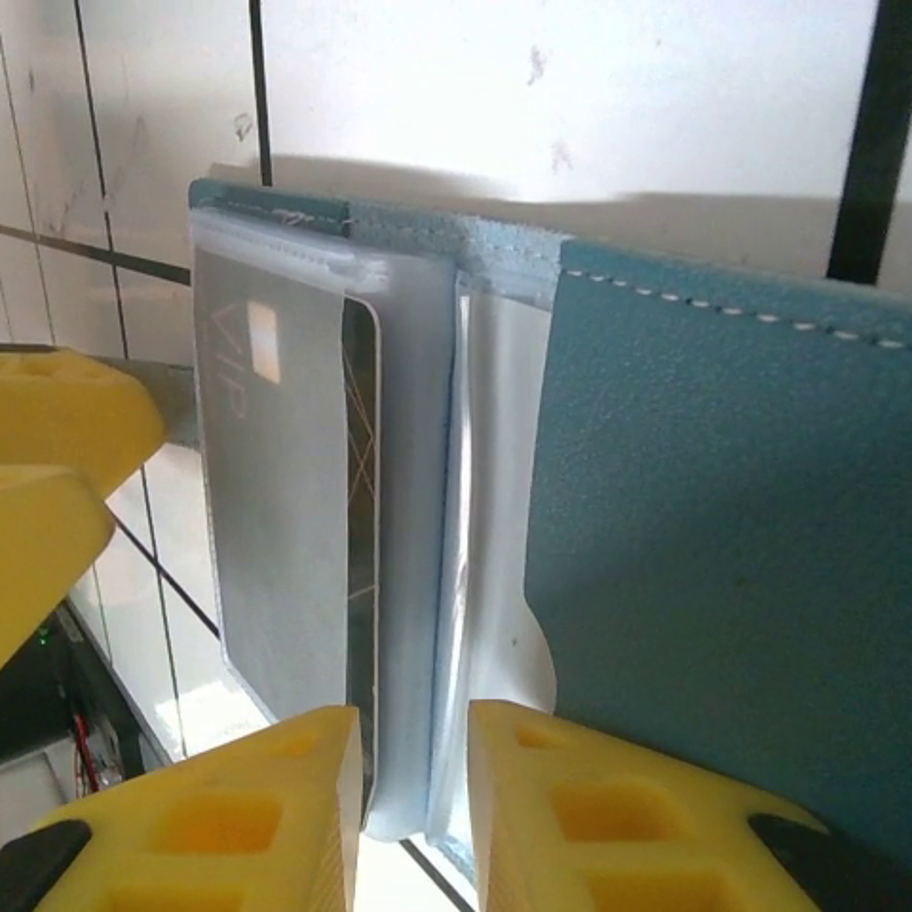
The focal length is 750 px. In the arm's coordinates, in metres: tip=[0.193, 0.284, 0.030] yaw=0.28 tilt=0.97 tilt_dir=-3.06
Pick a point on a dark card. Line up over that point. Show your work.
Dark card: pixel (360, 513)
Where the gripper would land: (485, 707)
Gap right in the image ≈ -0.013 m
Gap up in the image ≈ 0.026 m
Image right, in the arm's axes = (cos(yaw), sin(yaw)) = (cos(0.28), sin(0.28)) = (0.961, 0.276)
Image up, in the arm's axes = (-sin(yaw), cos(yaw)) = (-0.276, 0.961)
Move = gap right × image right + gap up × image up = -0.013 × (0.961, 0.276) + 0.026 × (-0.276, 0.961) = (-0.020, 0.021) m
New position = tip + move = (0.193, 0.284) + (-0.020, 0.021) = (0.173, 0.305) m
Length of the move = √((-0.020)² + 0.021²) = 0.029 m
Lined up to begin with (within 0.02 m)? 0.029 ≥ 0.02, so no
